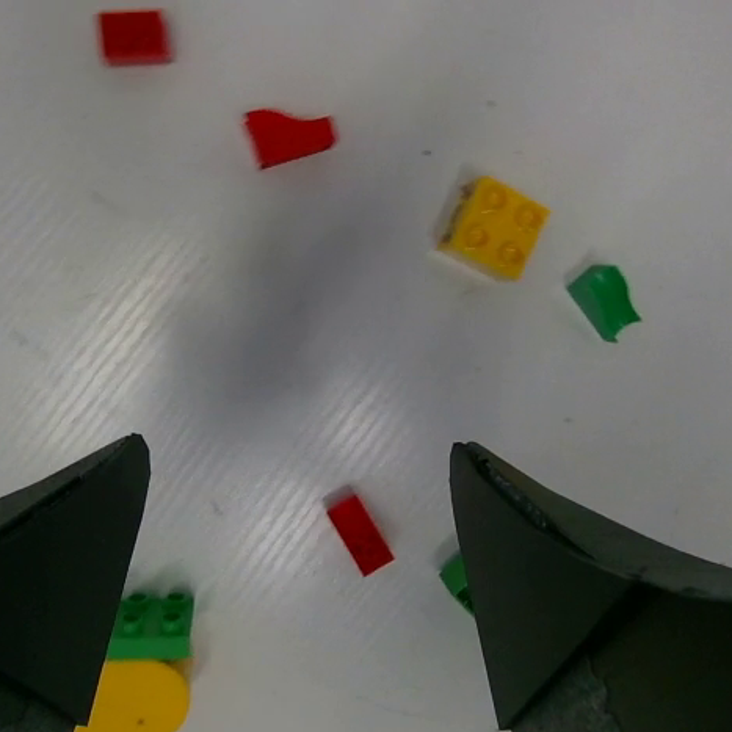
Along the tool axis, the small red block at pixel [134, 35] sits beyond the tool tip by 155 mm.
Depth-wise, along the approach, the red two-by-two brick at pixel [364, 541] lies in front of the fingers by 33 mm.
